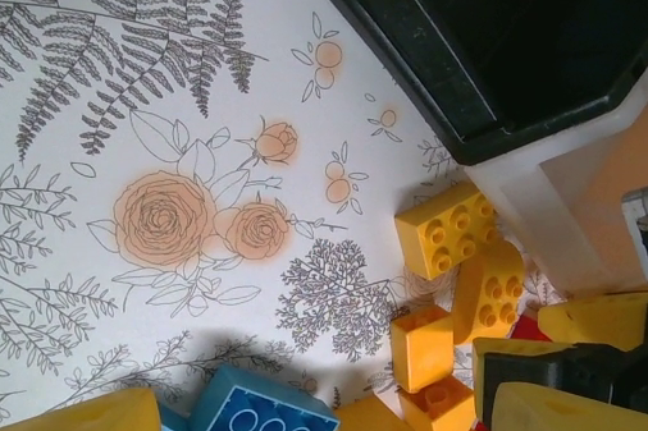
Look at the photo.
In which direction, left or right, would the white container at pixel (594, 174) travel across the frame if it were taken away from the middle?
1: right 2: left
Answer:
1: right
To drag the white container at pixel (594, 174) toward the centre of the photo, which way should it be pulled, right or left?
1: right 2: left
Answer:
2: left
